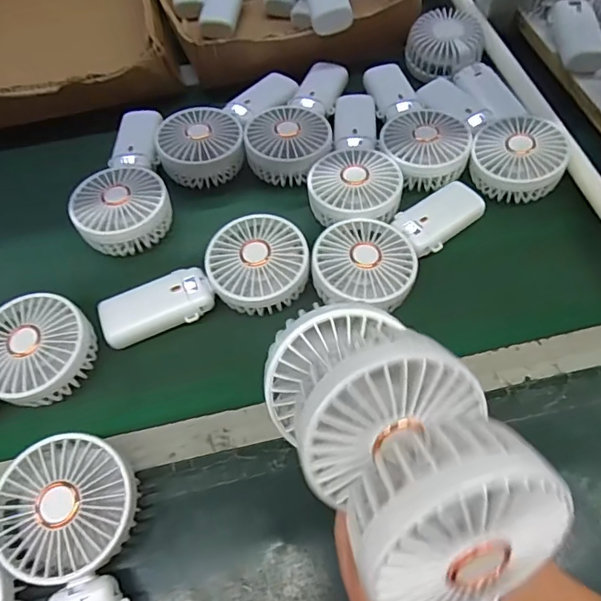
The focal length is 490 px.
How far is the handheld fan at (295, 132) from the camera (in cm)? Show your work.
Endpoints: (248, 161), (348, 75)
Actual size ≈ 14.3 cm
Size in the image = √((348 - 248)² + (161 - 75)²) = 132 px
Depth = focal length · actual size / size in the image = 490 · 14.3 / 132 = 53.1 cm
